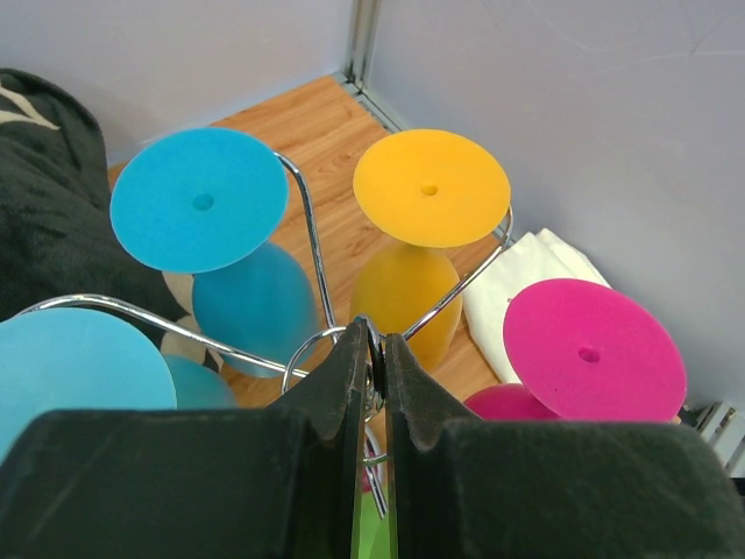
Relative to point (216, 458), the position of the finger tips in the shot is higher.
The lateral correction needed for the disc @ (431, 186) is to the right.
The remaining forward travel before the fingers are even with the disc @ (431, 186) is 3.8in.
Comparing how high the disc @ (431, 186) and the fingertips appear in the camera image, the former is higher.
